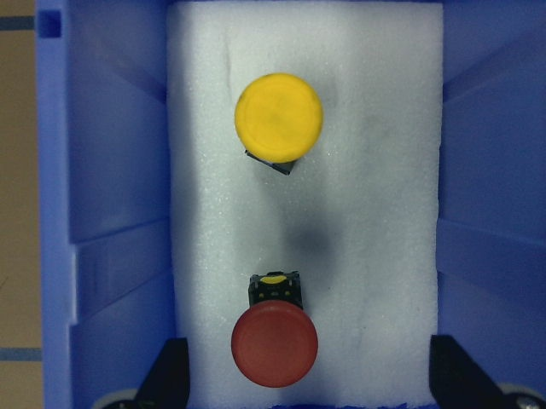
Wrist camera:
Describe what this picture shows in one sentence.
Looking down into a blue plastic bin with a white lining, the picture shows a round yellow button and a round red button, each with a black part attached, with dark gripper fingers at the bottom edge.
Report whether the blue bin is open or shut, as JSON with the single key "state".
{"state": "open"}
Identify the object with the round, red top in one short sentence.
It is a push button with a black part attached.
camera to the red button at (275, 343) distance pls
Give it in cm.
Approx. 17.3 centimetres.
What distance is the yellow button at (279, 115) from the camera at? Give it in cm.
Approx. 17.0 centimetres.
